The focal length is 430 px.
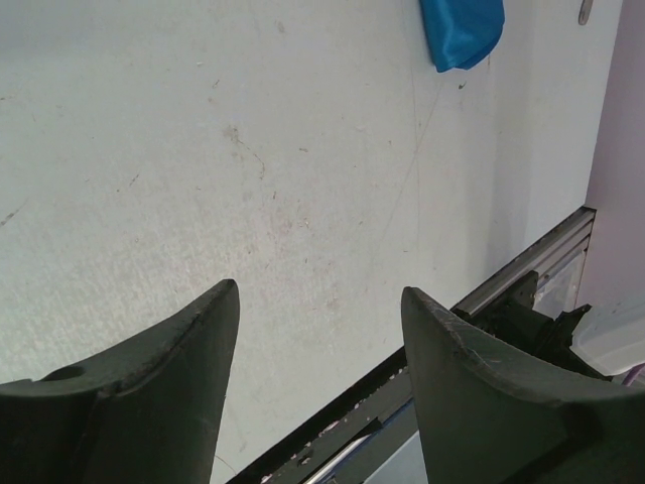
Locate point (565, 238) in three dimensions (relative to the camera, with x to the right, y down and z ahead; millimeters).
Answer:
(387, -6, 683)

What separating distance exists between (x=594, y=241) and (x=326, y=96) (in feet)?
2.21

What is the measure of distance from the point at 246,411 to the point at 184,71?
0.823 ft

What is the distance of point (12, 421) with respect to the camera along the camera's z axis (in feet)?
0.15

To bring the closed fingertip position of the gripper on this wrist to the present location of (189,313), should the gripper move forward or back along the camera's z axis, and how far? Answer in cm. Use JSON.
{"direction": "back", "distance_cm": 3.6}

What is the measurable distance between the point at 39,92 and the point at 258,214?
138mm

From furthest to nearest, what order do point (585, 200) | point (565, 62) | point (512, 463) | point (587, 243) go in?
point (587, 243)
point (585, 200)
point (565, 62)
point (512, 463)

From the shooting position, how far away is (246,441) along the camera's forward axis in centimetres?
35.1

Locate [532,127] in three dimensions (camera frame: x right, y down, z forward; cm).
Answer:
(24.9, -13.5, 51.0)

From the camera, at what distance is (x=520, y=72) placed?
1.497 ft

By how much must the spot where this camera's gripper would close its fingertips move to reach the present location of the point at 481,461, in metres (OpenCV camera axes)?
(0.029, 0.020, -0.075)

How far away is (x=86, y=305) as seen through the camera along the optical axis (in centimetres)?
23.6

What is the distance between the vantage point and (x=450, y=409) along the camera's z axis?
9.2cm

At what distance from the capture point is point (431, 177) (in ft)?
1.34

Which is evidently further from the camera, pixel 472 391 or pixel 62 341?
pixel 62 341

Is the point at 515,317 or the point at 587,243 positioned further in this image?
the point at 587,243

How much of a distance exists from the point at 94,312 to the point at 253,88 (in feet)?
0.52

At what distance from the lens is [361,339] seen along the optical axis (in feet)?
1.35

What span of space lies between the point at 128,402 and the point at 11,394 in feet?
0.08

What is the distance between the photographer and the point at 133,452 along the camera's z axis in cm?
6.8

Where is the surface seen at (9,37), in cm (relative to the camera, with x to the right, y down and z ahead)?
(-13.2, -8.6, 18.2)

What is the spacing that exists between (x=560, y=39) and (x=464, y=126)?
0.19 meters

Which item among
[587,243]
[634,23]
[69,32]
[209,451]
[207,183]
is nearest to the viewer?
[209,451]

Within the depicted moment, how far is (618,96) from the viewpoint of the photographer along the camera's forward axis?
649mm

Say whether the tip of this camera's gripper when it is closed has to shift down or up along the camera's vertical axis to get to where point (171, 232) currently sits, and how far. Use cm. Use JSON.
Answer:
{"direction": "up", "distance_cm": 2.4}

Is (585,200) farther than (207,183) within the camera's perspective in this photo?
Yes

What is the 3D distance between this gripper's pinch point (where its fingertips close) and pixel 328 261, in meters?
0.20
